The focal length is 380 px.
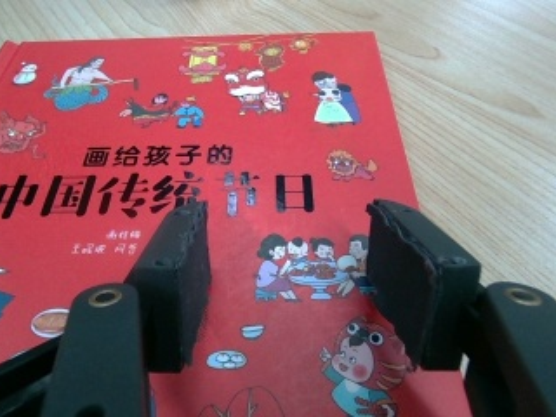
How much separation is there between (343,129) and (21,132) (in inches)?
4.87

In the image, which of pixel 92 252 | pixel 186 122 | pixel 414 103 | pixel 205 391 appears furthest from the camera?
pixel 414 103

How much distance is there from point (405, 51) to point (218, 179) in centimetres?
12.0

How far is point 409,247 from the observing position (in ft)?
0.25

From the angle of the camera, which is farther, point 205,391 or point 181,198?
point 181,198

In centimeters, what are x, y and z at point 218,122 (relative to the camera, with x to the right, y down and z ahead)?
(-2.3, -3.3, 14.3)

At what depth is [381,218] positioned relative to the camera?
86 mm

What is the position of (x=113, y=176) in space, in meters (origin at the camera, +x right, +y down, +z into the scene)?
(-0.058, -0.011, 0.129)

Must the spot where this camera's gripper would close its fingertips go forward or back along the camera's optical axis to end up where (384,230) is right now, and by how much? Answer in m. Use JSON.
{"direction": "back", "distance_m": 0.028}

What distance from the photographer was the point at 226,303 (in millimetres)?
105

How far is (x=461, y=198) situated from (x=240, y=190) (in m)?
0.08

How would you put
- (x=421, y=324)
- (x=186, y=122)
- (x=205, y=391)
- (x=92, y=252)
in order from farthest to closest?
(x=186, y=122) → (x=92, y=252) → (x=205, y=391) → (x=421, y=324)

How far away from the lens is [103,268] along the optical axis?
0.11 metres

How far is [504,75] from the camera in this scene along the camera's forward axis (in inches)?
6.90

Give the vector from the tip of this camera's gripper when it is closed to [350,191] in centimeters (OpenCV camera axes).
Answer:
(2.1, -1.2, 1.4)

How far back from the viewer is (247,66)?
16.1cm

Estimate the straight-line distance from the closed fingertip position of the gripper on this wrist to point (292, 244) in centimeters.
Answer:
0.5

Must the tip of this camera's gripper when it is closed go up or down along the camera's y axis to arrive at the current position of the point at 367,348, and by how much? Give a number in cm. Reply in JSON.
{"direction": "down", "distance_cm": 3.0}

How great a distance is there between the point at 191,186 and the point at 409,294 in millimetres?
79

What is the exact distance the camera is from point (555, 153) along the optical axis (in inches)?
5.91

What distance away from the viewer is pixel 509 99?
166 millimetres

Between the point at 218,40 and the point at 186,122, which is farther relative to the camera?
the point at 218,40

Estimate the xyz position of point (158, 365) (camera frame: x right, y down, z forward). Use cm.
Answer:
(-2.2, 2.9, 6.9)

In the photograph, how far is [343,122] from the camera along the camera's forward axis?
14.3 cm

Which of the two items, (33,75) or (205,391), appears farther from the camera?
(33,75)

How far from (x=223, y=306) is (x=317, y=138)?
0.07 metres

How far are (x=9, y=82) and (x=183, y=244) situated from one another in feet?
0.47
